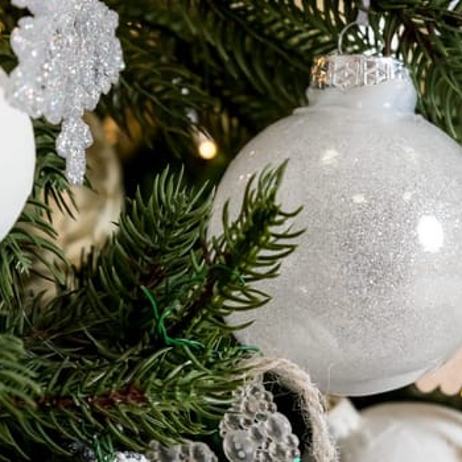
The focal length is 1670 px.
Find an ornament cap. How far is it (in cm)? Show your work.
Location: (354, 71)
Edges: (310, 74), (407, 69)
Apparent span = √((407 − 310)² + (74 − 69)²) = 97 px
True span ≈ 2.7 cm
Distance = focal length × true span ÷ apparent span = 1670 × 2.7 ÷ 97 = 46.5 cm
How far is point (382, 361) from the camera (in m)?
0.455
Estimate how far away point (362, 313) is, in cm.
44.7
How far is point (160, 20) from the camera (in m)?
0.526
